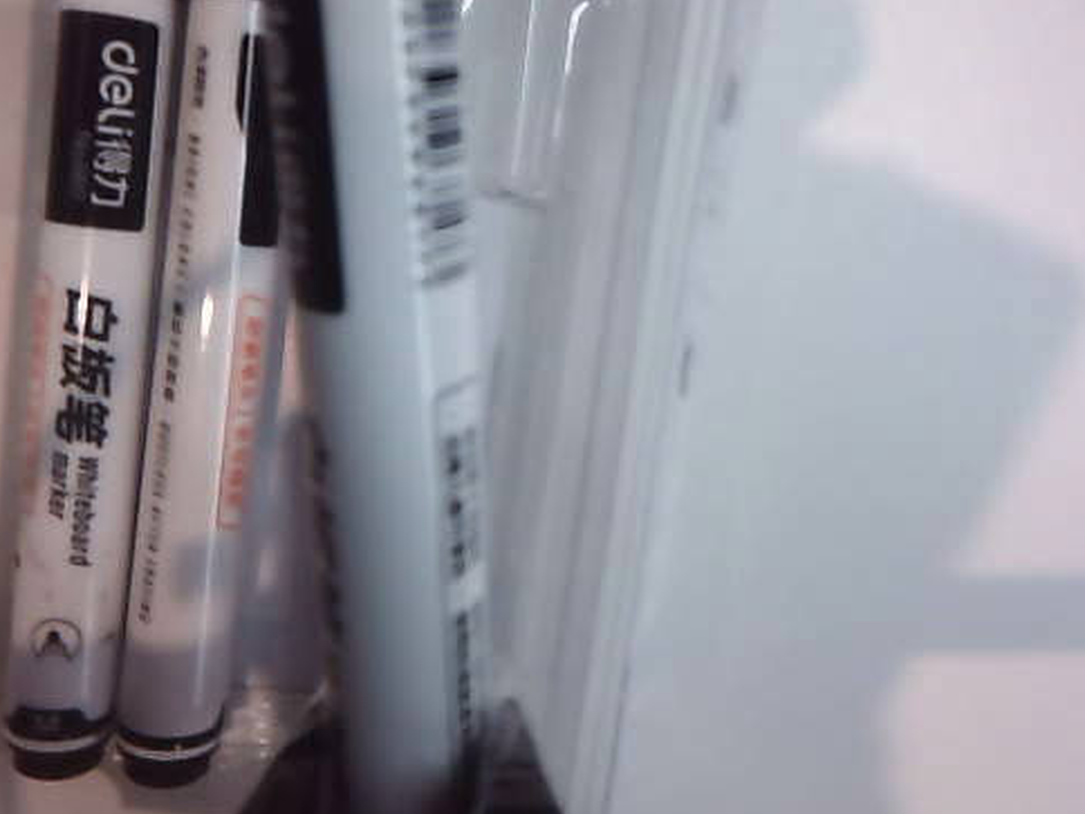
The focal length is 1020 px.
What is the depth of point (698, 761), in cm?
16.8
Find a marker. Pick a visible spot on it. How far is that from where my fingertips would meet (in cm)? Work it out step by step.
Where the fingertips would meet: at (410, 727), depth ≈ 9.6 cm
Marker: at (93, 294), depth ≈ 13.6 cm
Ahead = object depth − fingertip depth = 13.6 − 9.6 = 4.0 cm
Right of the fingertips ≈ -4.6 cm
Down from the fingertips ≈ -4.2 cm
Straight-line distance = √(ahead² + right² + down²) = √(4.0² + (-4.6)² + (-4.2)²) = 7.4 cm
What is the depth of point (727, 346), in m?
0.158
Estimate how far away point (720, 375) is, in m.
0.159
